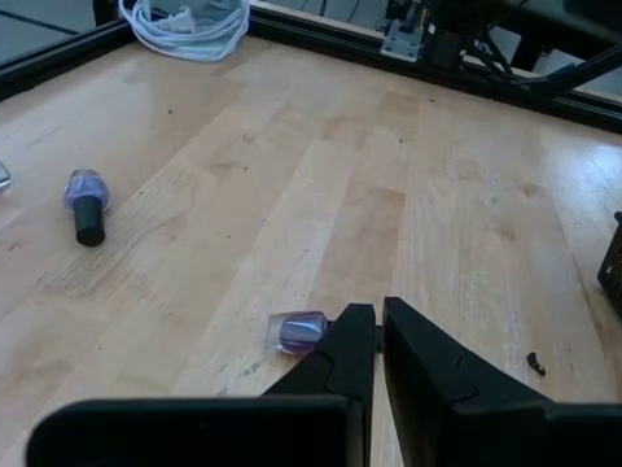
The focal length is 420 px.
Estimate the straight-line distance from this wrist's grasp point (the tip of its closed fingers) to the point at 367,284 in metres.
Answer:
0.162

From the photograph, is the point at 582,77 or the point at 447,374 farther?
the point at 582,77

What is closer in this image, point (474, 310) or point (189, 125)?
point (474, 310)

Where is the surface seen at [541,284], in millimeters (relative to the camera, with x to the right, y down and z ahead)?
(167, 37, 292)

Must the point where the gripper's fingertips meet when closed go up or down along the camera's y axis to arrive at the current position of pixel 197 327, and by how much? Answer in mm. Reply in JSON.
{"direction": "down", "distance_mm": 30}

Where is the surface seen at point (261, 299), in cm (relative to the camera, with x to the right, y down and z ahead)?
(-2.9, 3.9, 25.0)

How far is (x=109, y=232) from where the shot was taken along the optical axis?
273 mm

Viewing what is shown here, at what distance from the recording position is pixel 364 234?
0.307 metres

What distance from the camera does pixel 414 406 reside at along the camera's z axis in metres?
0.075

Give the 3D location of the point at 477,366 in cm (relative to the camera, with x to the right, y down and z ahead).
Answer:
(2.7, 2.2, 6.7)

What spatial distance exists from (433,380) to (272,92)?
444mm

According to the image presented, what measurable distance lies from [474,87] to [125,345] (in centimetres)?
52.9

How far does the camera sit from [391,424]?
20.2 cm

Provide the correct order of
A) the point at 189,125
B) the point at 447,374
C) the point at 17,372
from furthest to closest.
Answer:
the point at 189,125 → the point at 17,372 → the point at 447,374

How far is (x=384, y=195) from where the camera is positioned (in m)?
0.349

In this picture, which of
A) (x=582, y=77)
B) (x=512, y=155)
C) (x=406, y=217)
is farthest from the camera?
(x=582, y=77)

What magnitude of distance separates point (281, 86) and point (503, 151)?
25.7cm

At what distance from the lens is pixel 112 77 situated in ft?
1.432

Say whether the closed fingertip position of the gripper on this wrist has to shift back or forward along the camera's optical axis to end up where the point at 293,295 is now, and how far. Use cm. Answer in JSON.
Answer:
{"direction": "forward", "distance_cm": 14.6}

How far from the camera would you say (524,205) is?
0.370 m

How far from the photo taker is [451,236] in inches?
12.58

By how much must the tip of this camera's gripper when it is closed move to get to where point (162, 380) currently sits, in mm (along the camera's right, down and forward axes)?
(-88, 50, 96)

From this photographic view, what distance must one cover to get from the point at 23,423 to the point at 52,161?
0.662 ft

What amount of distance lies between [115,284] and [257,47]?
16.74 inches

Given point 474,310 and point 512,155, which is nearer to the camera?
point 474,310

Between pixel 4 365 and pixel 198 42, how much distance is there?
41.2 cm

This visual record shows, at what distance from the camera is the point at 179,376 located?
20.7cm
